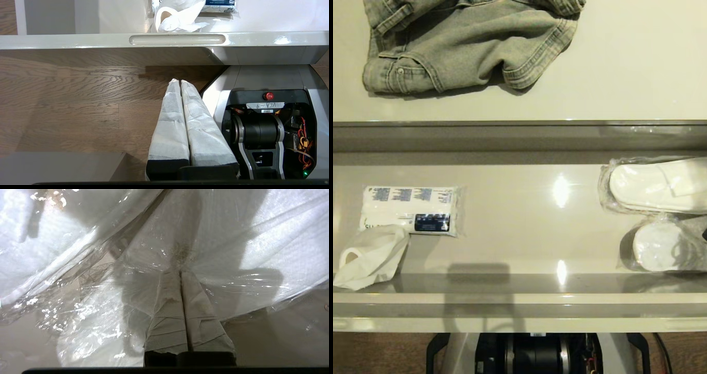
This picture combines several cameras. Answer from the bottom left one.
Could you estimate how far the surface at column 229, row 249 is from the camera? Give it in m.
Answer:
0.16 meters
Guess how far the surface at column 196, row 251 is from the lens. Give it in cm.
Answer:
15 centimeters
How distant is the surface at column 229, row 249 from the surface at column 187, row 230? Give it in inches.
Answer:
2 inches
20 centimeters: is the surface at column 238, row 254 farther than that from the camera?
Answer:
No
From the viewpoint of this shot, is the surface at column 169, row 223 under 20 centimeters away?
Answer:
Yes
